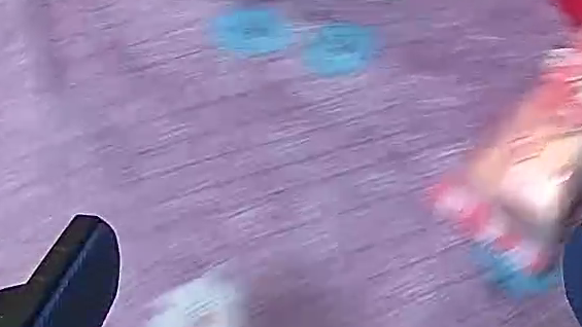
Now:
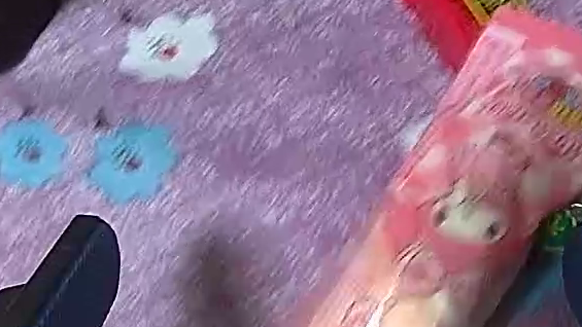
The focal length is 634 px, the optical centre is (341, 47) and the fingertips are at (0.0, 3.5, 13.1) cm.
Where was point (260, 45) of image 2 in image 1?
out of view
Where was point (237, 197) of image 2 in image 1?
[420, 83]
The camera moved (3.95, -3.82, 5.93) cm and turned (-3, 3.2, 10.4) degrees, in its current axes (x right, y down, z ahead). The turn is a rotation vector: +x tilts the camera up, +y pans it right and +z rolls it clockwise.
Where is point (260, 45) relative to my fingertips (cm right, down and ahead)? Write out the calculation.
In image 1: out of view, so can't triangulate
Depth by eye ≈ 16.8 cm
Right of the camera = (x - centre x) · depth / focal length = (260 - 341) · 16.8 / 634 = -2.1 cm
Down from the camera = (y - centre y) · depth / focal length = (45 - 47) · 16.8 / 634 = -0.1 cm
From the fingertips = (right, down, depth) - fingertips = (-2.1, -0.1, 16.8) - (0.0, 3.5, 13.1) = (-2.1, -3.6, 3.7) cm
If I closed now, would that point be between the fingertips? no
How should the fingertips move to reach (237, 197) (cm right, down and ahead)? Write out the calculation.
In image 1: (420, 83)
Lens distortion: small
Without the rotation = (420, 83) rotated by (3, -3.2, -10.4) degrees = (387, 38)
Parallax in y = 38 - 197 = -159 px
Pixels from centre = 38 - 47 = -9 px
Depth = (focal length · move down - pixels from centre · move ahead) / parallax = (634 · (-3.82) - (-9) · 5.93) / (-159) = (-2421.88 - (-53.37)) / (-159) = -2368.51 / (-159) = 14.9 cm
Right of the camera = (x - centre x) · depth / focal length = (237 - 341) · 14.9 / 634 = -2.4 cm
Down from the camera = (y - centre y) · depth / focal length = (197 - 47) · 14.9 / 634 = 3.5 cm
From the fingertips = (right, down, depth) - fingertips = (-2.4, 3.5, 14.9) - (0.0, 3.5, 13.1) = (-2.4, 0.0, 1.8) cm
If I closed now, would that point be between the fingertips? no
